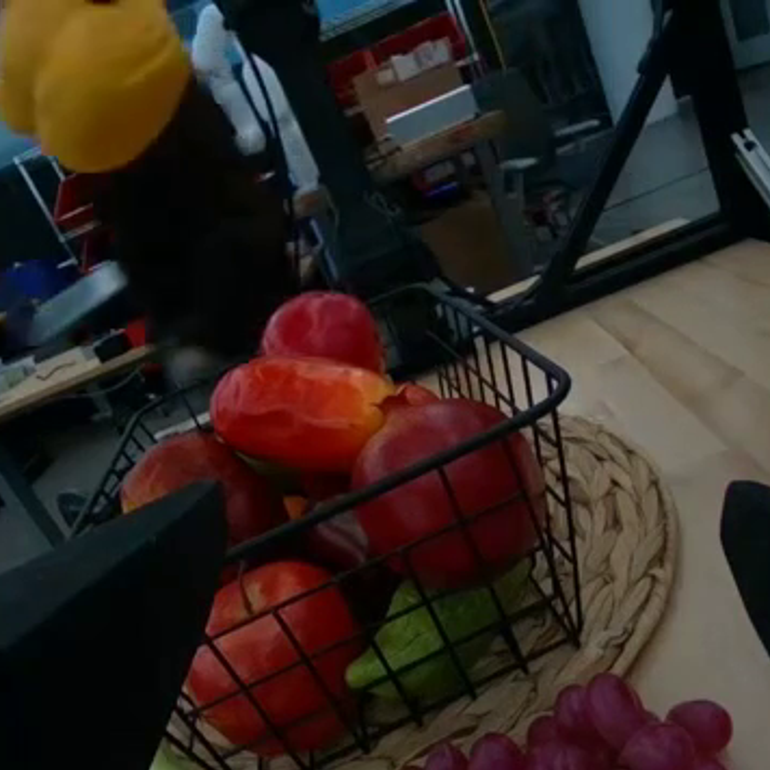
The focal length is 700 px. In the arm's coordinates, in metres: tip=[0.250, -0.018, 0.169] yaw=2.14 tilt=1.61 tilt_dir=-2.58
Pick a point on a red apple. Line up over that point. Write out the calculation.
Red apple: pixel (295, 699)
Spot straight below the gripper: below the image
Offset right in the image ≈ -0.117 m
Offset up in the image ≈ 0.136 m
Image right, in the arm's axes = (cos(yaw), sin(yaw)) = (cos(2.14), sin(2.14)) = (-0.539, 0.842)
Image up, in the arm's axes = (-sin(yaw), cos(yaw)) = (-0.842, -0.539)
Move = offset right × image right + offset up × image up = -0.117 × (-0.539, 0.842) + 0.136 × (-0.842, -0.539) = (-0.051, -0.172) m
Goal = tip + move = (0.250, -0.018) + (-0.051, -0.172) = (0.199, -0.190) m
Length of the move = √((-0.051)² + (-0.172)²) = 0.179 m
Lined up to begin with (within 0.02 m)? 0.179 ≥ 0.02, so no
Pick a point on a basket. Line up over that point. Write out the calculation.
Basket: pixel (390, 699)
Spot straight below the gripper: below the image
Offset right in the image ≈ -0.088 m
Offset up in the image ≈ 0.155 m
Image right, in the arm's axes = (cos(yaw), sin(yaw)) = (cos(2.14), sin(2.14)) = (-0.539, 0.842)
Image up, in the arm's axes = (-sin(yaw), cos(yaw)) = (-0.842, -0.539)
Move = offset right × image right + offset up × image up = -0.088 × (-0.539, 0.842) + 0.155 × (-0.842, -0.539) = (-0.083, -0.158) m
Goal = tip + move = (0.250, -0.018) + (-0.083, -0.158) = (0.167, -0.176) m
Length of the move = √((-0.083)² + (-0.158)²) = 0.178 m
Lined up to begin with (within 0.02 m)? 0.178 ≥ 0.02, so no
